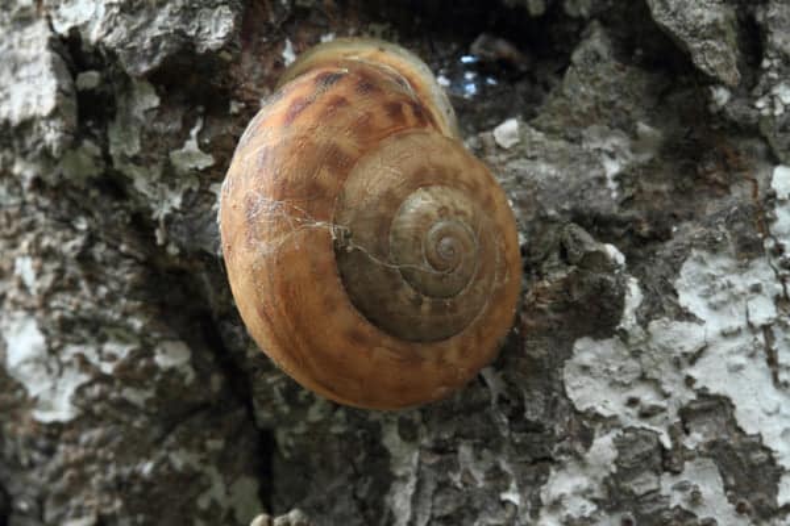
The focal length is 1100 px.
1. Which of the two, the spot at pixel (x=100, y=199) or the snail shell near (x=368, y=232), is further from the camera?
The spot at pixel (x=100, y=199) lies farther out.
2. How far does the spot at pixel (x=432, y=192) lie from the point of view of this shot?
The camera is 10.2 cm from the spot at pixel (x=432, y=192).
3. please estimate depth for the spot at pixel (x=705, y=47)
About 11.7 cm.
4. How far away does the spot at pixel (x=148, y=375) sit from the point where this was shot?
Close to 13.2 cm.
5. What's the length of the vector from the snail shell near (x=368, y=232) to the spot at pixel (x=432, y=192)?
~0.7 cm
